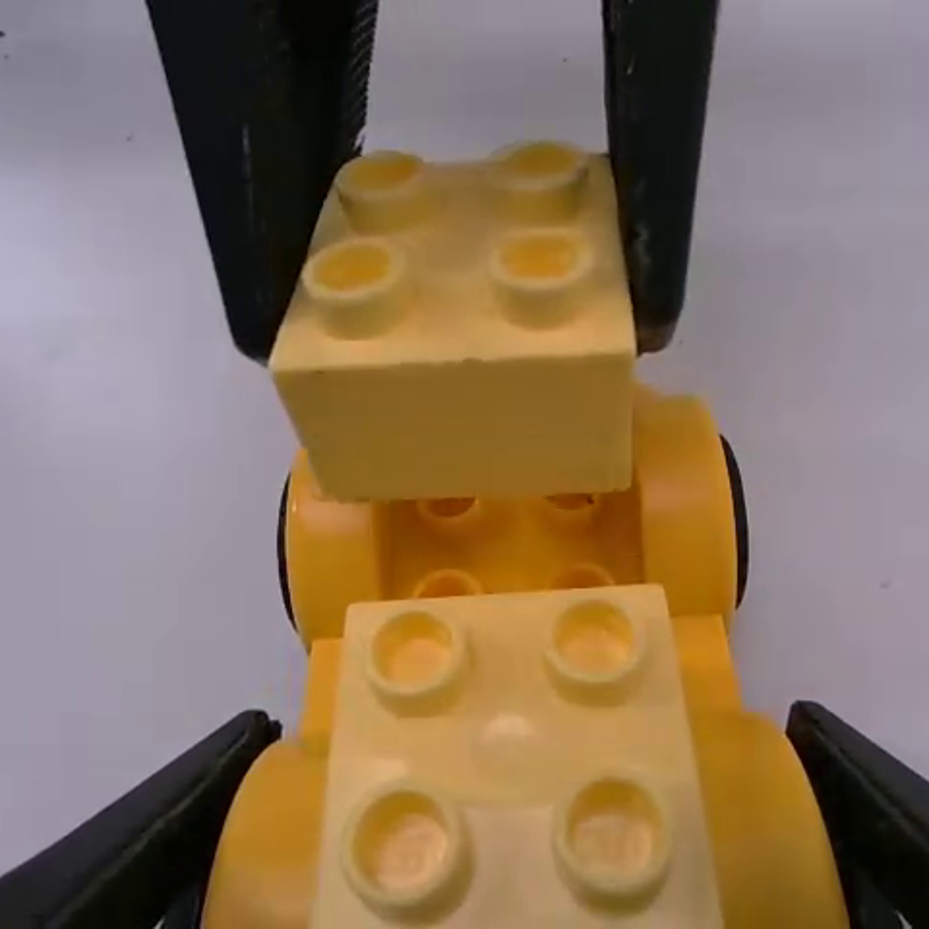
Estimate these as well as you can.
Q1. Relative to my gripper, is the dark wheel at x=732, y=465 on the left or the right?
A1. right

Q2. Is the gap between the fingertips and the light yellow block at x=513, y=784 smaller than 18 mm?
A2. no

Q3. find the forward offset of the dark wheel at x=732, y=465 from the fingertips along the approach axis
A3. around 2.4 cm

